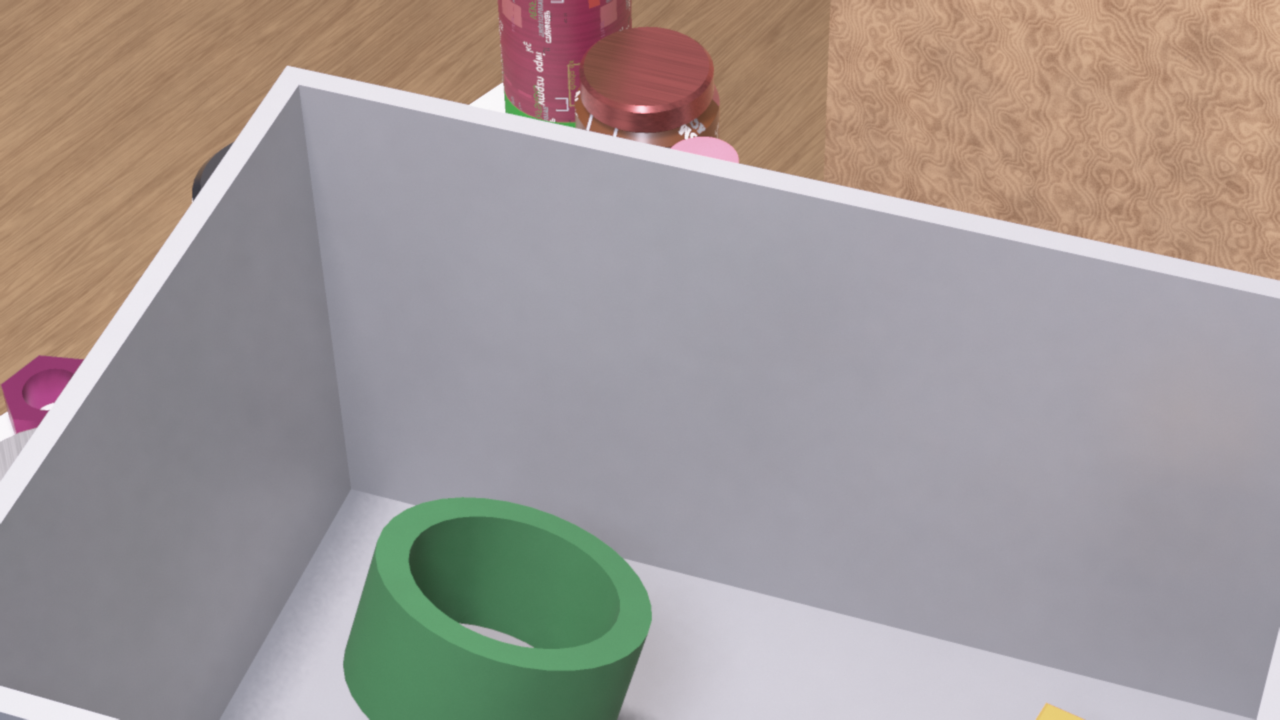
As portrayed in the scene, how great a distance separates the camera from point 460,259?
1.07 m

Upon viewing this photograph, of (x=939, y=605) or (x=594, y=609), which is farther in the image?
(x=939, y=605)

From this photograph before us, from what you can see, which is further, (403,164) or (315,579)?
(315,579)

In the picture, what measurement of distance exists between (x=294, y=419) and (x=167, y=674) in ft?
0.39

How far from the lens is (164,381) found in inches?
38.83

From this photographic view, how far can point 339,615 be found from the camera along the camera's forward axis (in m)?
1.15

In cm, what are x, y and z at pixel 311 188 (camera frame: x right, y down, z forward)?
(-12.3, -6.4, 107.6)

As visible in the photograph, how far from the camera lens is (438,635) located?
0.95 metres

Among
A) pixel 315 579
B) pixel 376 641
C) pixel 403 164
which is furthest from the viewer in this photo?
pixel 315 579

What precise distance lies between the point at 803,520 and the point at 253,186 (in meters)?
0.25

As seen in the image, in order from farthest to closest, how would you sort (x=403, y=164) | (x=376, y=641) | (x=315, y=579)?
(x=315, y=579)
(x=403, y=164)
(x=376, y=641)

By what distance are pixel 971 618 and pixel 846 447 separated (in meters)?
0.10

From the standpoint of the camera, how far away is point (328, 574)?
3.809ft

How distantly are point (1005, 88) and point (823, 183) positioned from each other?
576 millimetres

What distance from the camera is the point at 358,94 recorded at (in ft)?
3.40

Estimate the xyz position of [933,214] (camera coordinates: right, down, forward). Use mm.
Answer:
(101, -50, 985)

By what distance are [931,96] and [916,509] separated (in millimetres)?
548

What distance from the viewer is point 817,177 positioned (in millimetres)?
2519

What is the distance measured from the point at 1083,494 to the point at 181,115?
167.2 cm

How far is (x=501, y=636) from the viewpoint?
113.6 cm

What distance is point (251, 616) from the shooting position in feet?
3.66

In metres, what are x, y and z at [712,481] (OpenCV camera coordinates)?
(0.028, 0.047, 1.113)
